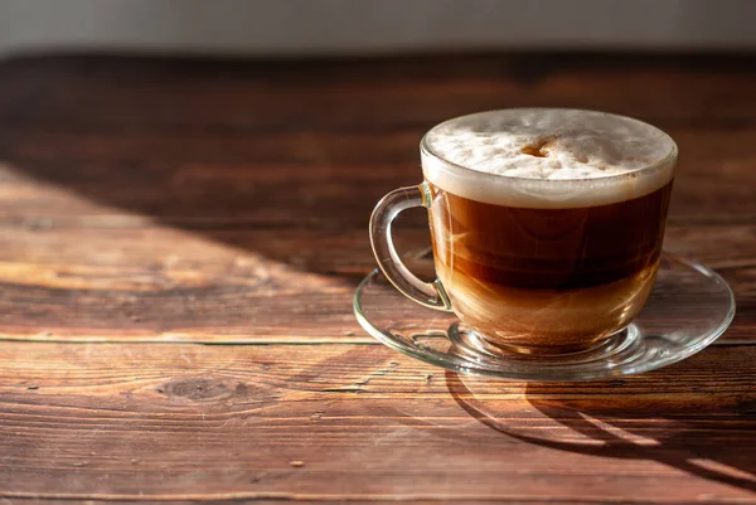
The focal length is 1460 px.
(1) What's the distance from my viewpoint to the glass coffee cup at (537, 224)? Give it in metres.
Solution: about 0.506 metres
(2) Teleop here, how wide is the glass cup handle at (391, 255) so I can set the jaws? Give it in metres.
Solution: about 0.029 metres
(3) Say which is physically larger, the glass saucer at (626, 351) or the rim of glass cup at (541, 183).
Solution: the glass saucer
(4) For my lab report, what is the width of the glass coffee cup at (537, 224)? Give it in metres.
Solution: about 0.088 metres
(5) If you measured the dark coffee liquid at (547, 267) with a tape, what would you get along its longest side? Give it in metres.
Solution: about 0.079 metres
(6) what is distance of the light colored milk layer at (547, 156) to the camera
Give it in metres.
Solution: about 0.524 metres
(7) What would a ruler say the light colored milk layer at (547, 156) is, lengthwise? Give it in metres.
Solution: about 0.089 metres
